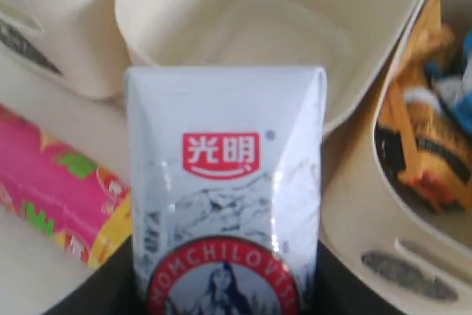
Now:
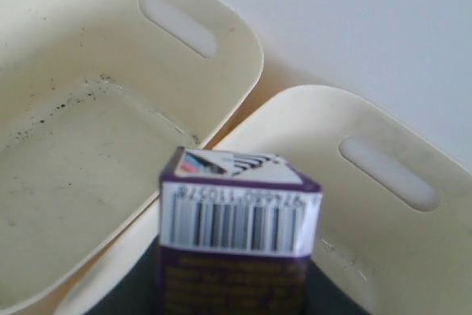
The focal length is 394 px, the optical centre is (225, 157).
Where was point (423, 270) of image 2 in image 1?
[377, 6]
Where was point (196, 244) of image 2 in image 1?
moved
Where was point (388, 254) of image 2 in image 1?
[356, 10]
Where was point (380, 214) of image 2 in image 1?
out of view
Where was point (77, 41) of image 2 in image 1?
out of view
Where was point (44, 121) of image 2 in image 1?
out of view
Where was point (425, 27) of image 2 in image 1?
out of view
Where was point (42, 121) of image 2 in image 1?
out of view
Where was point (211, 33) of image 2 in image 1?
out of view
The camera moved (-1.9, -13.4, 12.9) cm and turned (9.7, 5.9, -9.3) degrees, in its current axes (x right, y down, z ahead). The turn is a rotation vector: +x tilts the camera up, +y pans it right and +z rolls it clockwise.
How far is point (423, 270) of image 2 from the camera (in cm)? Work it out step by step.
In image 1: (377, 6)
Lens distortion: small
Without the rotation = (377, 6) rotated by (-9.7, -5.9, 9.3) degrees = (342, 103)
Shift in y = 103 - 270 = -167 px
Pixels from centre = 103 - 157 = -54 px
Depth = (focal length * move down - pixels from centre * move ahead) / shift = (394 * (-13.4) - (-54) * 12.9) / (-167) = (-5279.6 - (-696.6)) / (-167) = -4583 / (-167) = 27.4 cm
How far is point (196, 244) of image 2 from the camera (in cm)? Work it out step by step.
In image 1: it moved, so can't triangulate
Depth ≈ 7.5 cm
